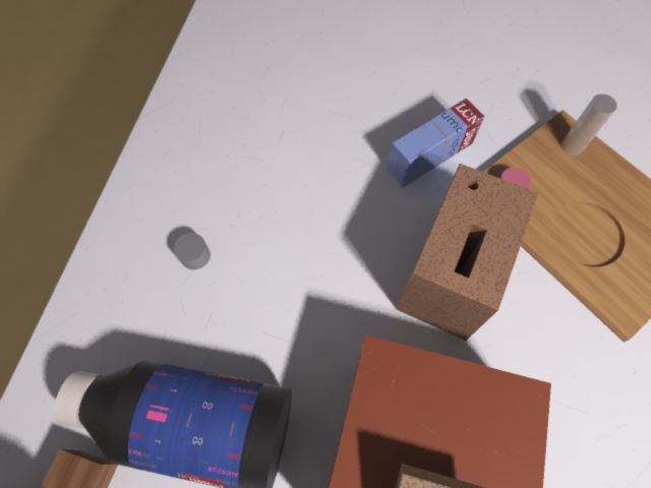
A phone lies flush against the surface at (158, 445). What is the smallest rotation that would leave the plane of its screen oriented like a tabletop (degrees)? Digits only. 31
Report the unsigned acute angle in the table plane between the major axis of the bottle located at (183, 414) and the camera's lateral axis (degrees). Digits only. 11
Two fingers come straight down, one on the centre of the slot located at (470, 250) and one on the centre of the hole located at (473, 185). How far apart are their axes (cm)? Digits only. 4.3
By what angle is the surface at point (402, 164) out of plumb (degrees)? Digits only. 0
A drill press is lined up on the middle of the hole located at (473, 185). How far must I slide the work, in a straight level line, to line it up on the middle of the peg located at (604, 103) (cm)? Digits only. 12.3
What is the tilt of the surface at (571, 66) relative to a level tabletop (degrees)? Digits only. 0
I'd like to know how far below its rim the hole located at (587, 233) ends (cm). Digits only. 0.4
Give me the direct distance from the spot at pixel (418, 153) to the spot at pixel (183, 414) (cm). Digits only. 22.4
